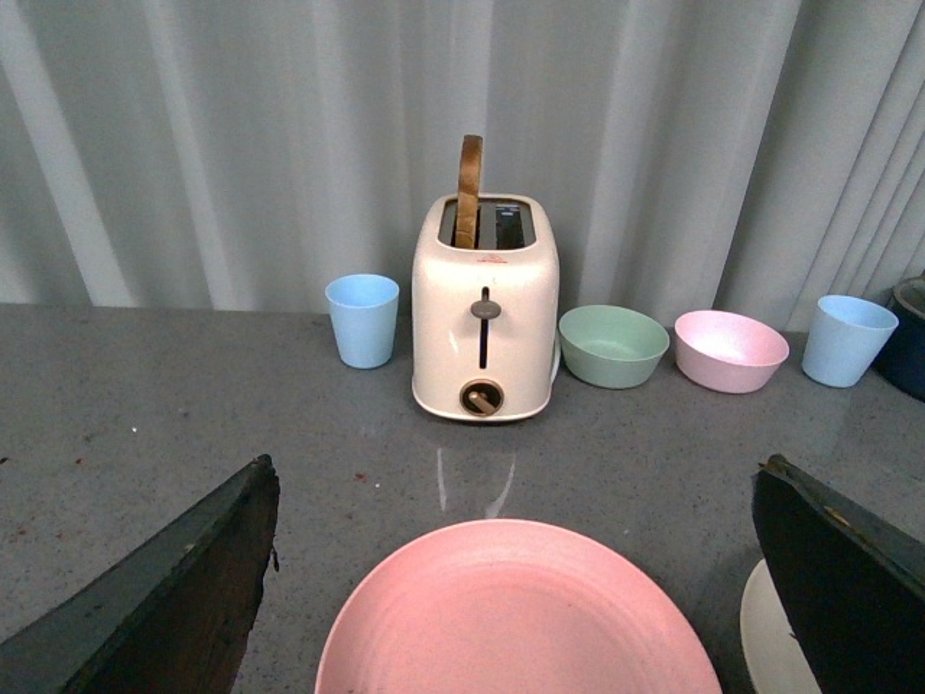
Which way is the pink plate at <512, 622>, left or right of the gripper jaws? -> Right
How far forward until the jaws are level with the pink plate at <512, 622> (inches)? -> Approximately 6.6 inches
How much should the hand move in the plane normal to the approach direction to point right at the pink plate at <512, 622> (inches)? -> Right: 1.0 inches / down: 11.0 inches
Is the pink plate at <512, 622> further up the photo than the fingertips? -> No
